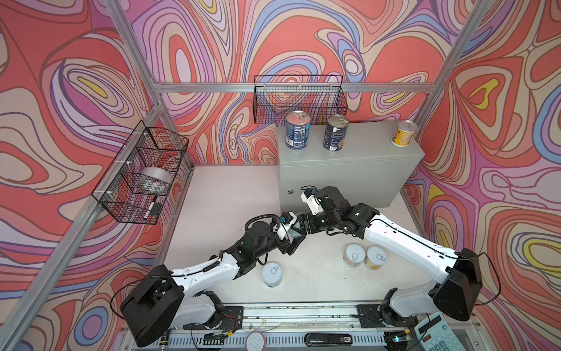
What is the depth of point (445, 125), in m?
0.874
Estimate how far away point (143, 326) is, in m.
0.404
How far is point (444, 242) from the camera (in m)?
0.893
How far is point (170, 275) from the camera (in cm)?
45.7
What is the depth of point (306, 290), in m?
0.813
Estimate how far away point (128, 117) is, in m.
0.789
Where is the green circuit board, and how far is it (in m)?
(213, 338), 0.714 m
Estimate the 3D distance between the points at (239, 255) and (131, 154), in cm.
51.6
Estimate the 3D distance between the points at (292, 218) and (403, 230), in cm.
31.2
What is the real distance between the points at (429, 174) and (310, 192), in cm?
64.7
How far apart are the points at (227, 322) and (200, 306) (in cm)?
20.5
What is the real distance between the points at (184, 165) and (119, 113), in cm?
50.6
